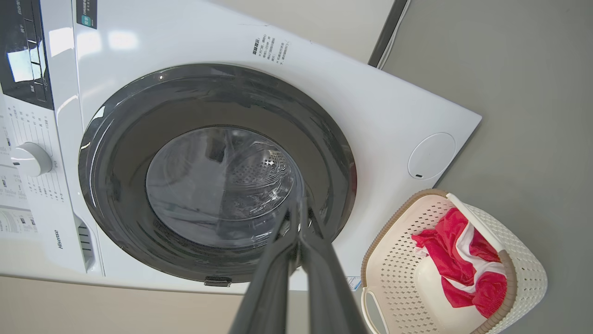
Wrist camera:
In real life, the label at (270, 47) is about 2.0 in long.
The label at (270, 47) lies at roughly 13.2 in from the camera.
